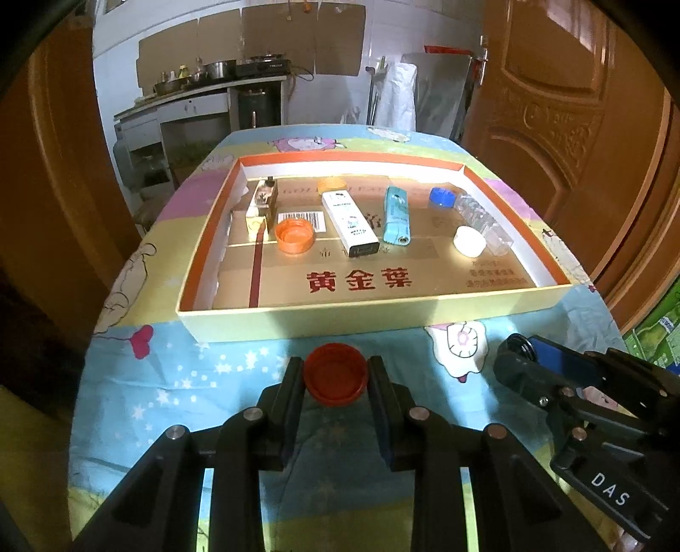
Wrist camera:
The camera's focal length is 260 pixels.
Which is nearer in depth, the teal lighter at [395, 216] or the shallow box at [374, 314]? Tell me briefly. The shallow box is in front.
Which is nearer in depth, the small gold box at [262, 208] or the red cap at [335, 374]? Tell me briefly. The red cap is in front.
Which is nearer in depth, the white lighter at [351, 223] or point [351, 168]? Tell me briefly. The white lighter at [351, 223] is in front.
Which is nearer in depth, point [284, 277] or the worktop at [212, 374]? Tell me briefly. The worktop at [212, 374] is in front.
